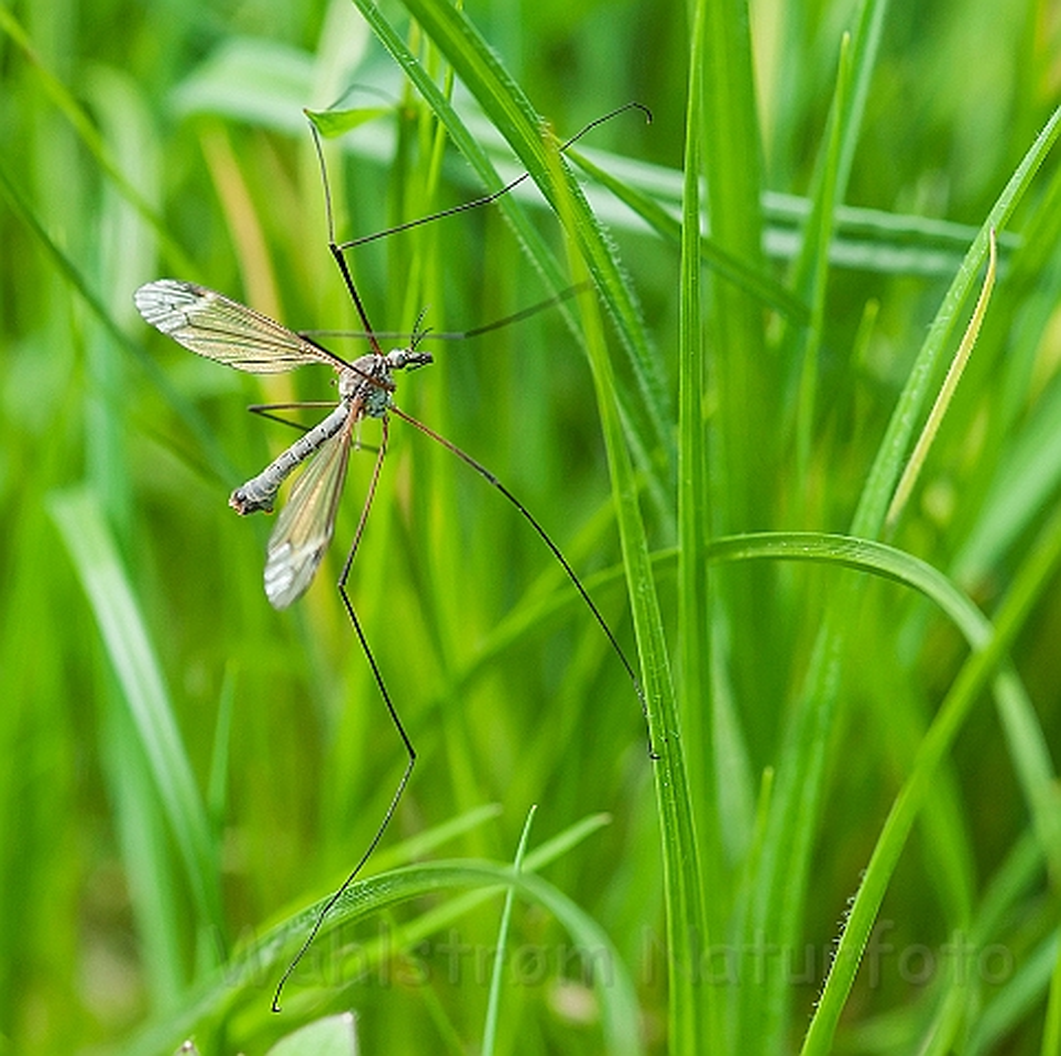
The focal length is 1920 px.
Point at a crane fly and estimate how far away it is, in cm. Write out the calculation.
Pixel: (333, 447)
Edge pixels: (274, 1008), (313, 130)
Apparent size = √((313 - 274)² + (1008 - 130)²) = 879 px
Actual size ≈ 6.6 cm
Depth = focal length × actual size / apparent size = 1920 × 6.6 / 879 = 14.4 cm
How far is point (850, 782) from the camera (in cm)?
15.8
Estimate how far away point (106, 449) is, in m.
0.163
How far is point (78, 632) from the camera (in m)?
0.176
